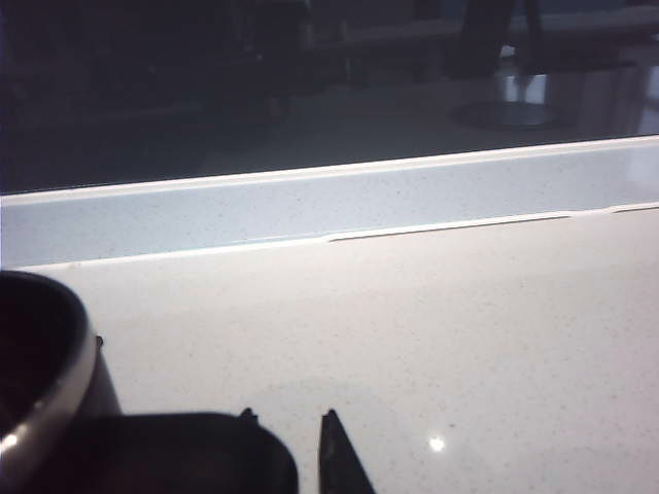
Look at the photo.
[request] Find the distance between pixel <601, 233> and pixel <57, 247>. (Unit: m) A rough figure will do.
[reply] 0.41m.
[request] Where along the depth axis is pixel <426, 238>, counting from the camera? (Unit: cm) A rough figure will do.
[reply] 36cm.
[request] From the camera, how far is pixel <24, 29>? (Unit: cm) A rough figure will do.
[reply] 31cm.
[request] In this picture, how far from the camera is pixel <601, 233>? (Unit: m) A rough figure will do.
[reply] 0.35m.
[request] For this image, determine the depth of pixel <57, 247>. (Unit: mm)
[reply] 354mm.
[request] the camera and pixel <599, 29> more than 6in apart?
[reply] Yes.
